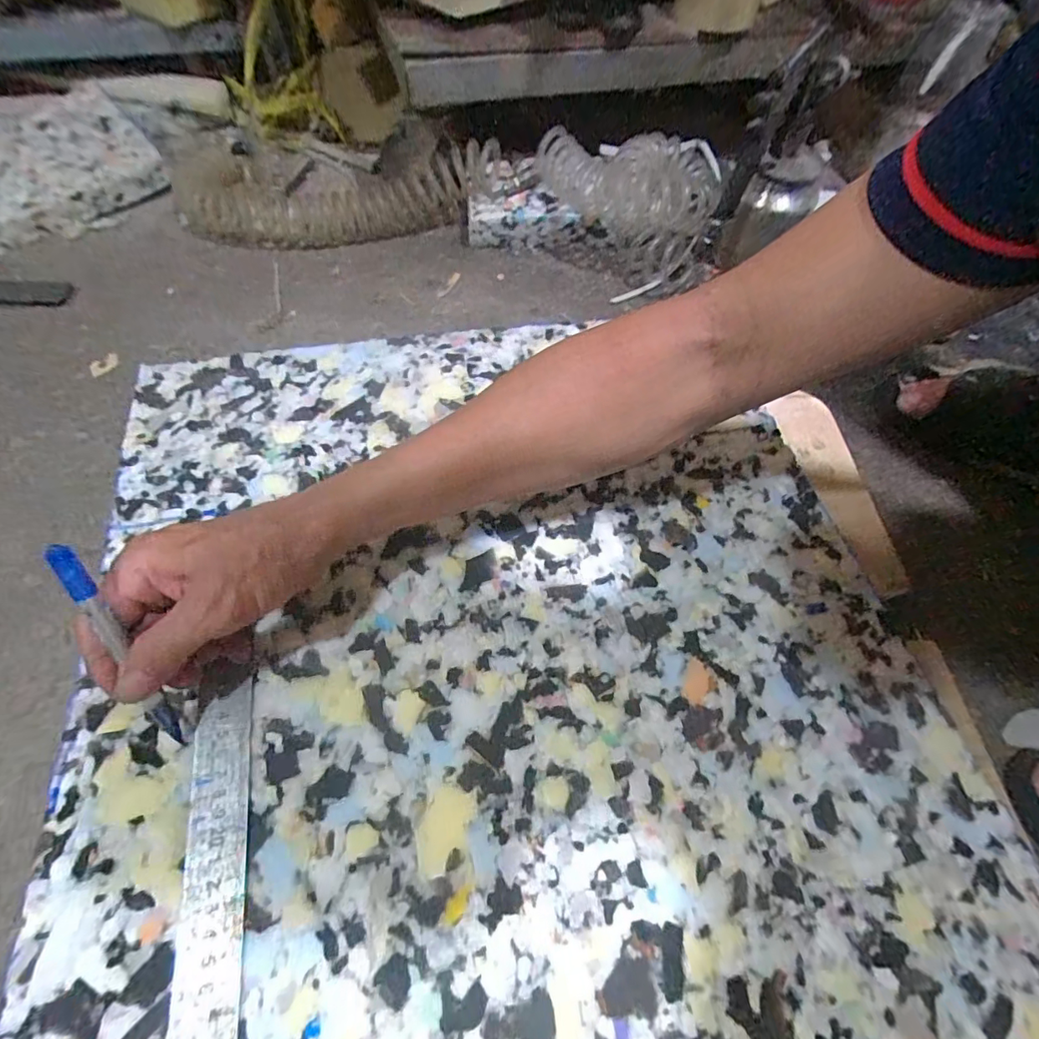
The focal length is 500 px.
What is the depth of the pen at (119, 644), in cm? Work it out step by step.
Edge pixels: (52, 544), (180, 743)
True size parallel to the image plane ≈ 12.0 cm
Size in pixels = √((180 - 52)² + (743 - 544)²) = 237 px
Distance = focal length · true size / size in pixels = 500 · 12.0 / 237 = 25.3 cm
